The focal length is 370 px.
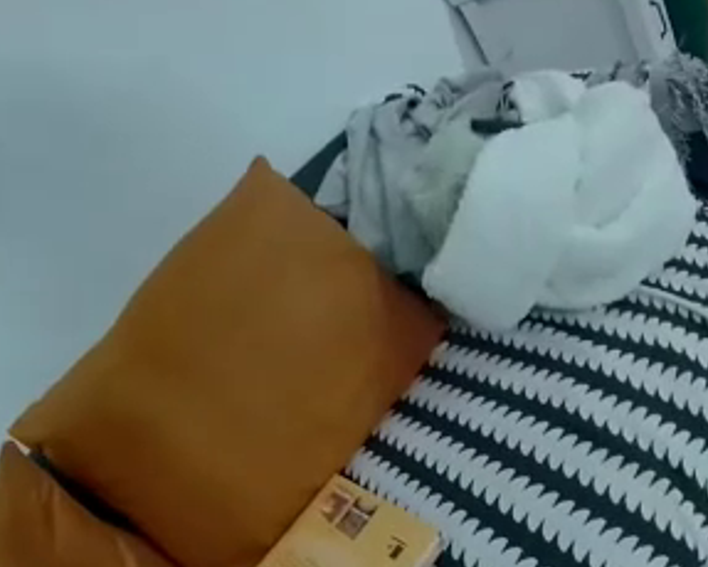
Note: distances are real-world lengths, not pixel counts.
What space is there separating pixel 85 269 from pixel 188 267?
166 millimetres

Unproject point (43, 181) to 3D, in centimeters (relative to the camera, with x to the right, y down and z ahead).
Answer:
(-41.0, -17.5, 42.1)

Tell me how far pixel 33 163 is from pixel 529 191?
0.612 meters

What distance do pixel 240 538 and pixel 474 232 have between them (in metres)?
0.440

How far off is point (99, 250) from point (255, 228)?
0.751 ft

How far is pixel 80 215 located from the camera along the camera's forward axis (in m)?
0.454

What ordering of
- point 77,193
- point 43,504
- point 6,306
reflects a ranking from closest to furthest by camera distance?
point 43,504 → point 6,306 → point 77,193

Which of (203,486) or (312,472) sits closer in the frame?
(203,486)

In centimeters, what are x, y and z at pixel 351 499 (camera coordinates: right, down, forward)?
(0.8, 24.6, 38.9)

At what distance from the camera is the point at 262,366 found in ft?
1.412

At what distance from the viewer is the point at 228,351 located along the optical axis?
419 millimetres

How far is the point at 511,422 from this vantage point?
0.410 metres

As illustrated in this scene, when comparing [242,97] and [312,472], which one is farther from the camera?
[242,97]

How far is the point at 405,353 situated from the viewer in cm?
53.2

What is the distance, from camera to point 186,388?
1.258 ft

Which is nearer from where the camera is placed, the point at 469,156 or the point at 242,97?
the point at 469,156

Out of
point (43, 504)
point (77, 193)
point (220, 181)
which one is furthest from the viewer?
point (220, 181)

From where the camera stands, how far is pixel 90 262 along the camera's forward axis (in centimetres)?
45.9

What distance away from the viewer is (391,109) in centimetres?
70.0

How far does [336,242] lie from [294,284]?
0.303 ft

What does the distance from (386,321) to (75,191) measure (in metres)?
0.476

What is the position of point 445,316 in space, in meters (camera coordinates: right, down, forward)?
(0.138, 0.047, 0.586)

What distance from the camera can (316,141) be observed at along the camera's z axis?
2.381 ft
